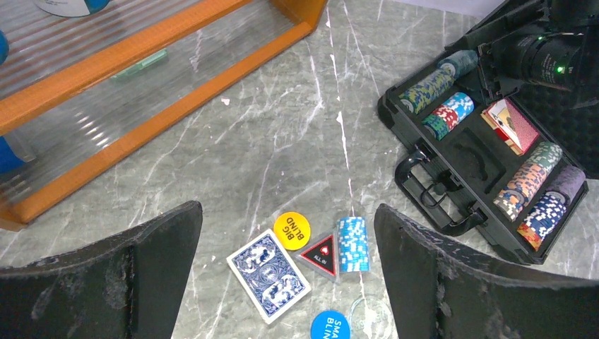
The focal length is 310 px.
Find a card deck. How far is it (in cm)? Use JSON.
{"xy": [271, 278], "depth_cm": 36.2}
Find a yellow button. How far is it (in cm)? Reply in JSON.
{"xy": [292, 225], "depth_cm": 40.4}
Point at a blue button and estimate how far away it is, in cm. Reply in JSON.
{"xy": [329, 324], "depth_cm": 37.5}
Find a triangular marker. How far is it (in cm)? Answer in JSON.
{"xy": [317, 256], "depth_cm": 39.6}
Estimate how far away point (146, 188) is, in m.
0.379
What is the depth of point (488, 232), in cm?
45.4
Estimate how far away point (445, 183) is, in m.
0.455
